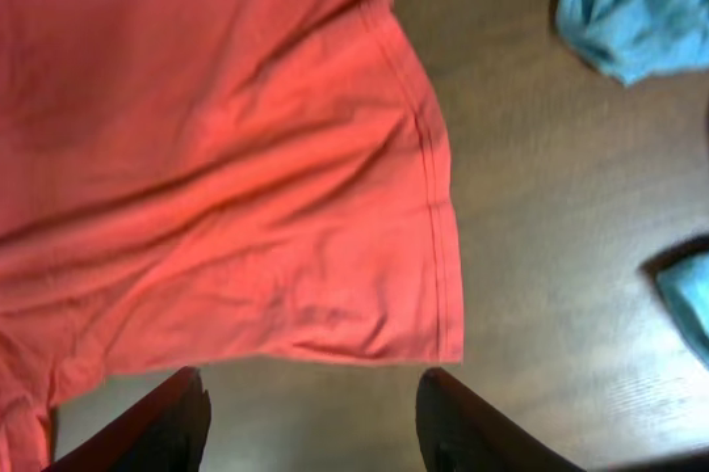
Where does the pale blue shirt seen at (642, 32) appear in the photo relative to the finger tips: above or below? The pale blue shirt seen at (642, 32) appears above the finger tips in the photo.
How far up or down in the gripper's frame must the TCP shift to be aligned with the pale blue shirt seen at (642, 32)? It's 77 mm up.
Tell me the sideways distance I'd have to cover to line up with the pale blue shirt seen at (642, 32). 196 mm to the right, roughly.
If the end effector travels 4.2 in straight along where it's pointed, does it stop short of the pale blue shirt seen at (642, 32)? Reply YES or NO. YES
